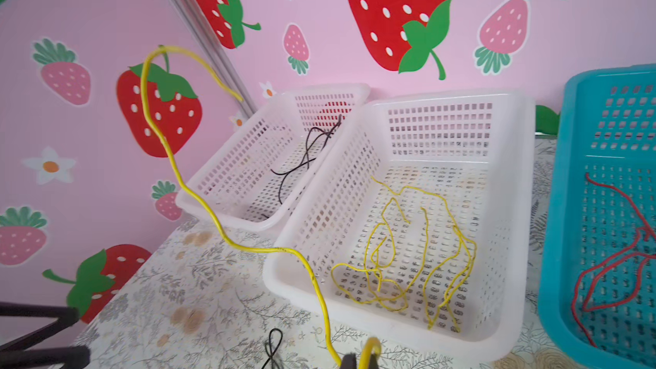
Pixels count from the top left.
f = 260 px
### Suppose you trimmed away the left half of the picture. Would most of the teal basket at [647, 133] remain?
yes

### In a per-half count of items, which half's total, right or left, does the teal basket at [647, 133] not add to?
left

